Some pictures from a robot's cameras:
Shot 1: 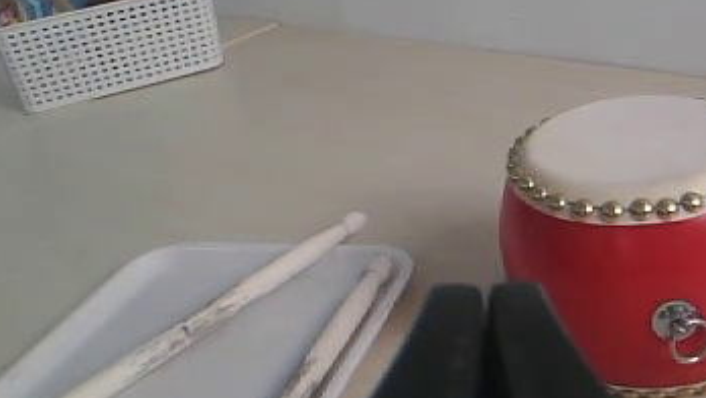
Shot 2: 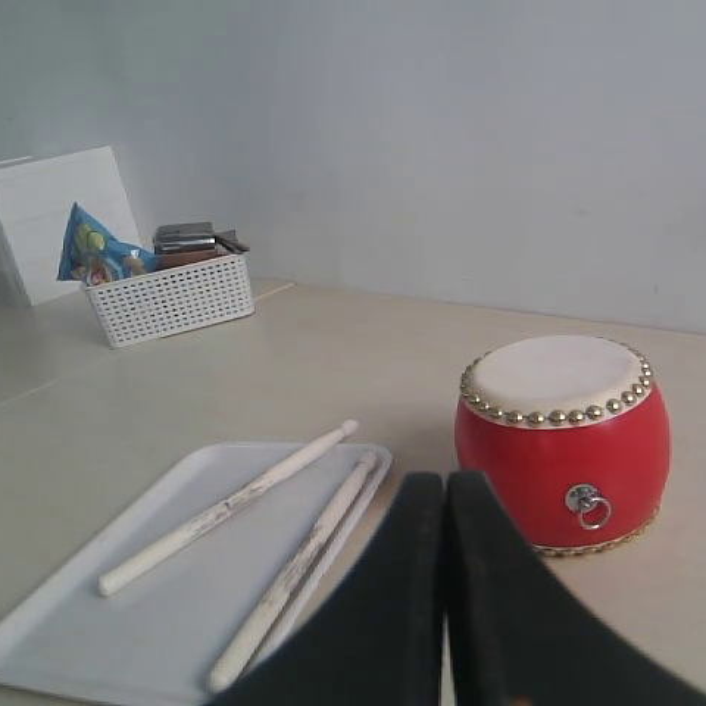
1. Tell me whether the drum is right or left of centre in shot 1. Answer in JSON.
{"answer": "right"}
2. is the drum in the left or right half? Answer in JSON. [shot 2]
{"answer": "right"}
